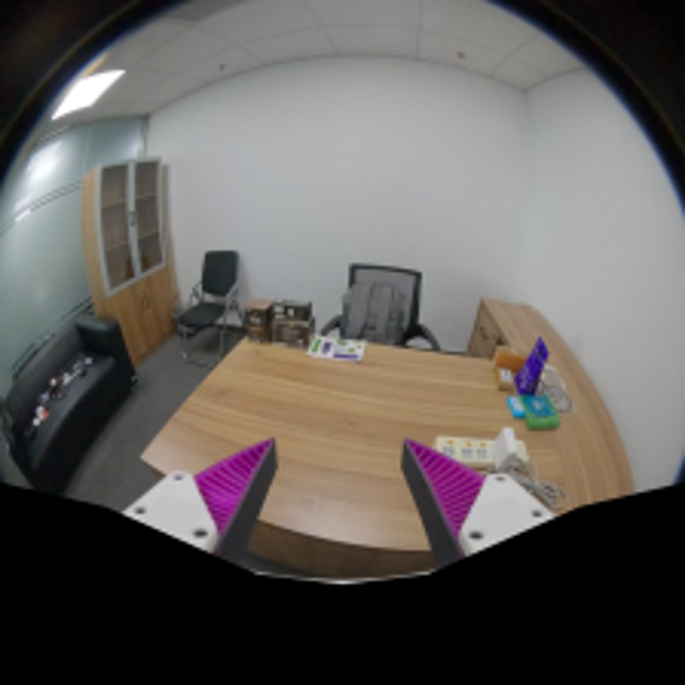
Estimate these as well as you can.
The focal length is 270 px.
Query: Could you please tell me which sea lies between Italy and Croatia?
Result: The Adriatic Sea
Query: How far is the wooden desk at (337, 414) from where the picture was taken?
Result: 0.71 metres
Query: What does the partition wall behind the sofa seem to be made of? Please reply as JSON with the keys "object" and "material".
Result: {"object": "partition wall", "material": "glass"}
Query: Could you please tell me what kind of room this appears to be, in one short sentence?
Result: It appears to be an office.
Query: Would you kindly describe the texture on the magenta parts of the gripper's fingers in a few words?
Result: Parallel ridges or ribs
